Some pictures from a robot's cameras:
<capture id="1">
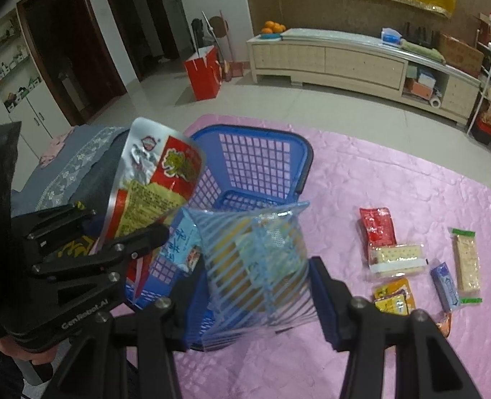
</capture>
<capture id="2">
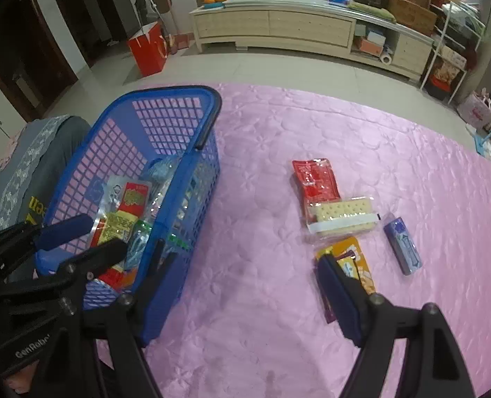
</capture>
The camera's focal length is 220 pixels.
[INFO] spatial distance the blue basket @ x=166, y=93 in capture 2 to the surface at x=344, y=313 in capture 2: 10.9 in
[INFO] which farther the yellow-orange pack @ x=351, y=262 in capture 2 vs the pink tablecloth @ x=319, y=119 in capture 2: the pink tablecloth
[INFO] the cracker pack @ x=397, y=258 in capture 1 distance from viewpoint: 9.9 in
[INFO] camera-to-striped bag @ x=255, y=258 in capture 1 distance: 3.9 in
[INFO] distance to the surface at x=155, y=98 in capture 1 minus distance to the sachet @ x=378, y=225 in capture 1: 64.5 in
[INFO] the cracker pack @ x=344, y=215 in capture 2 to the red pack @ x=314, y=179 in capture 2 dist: 2.5 in
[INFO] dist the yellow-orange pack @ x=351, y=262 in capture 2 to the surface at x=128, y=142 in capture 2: 13.9 in
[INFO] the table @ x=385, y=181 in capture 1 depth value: 13.8 in
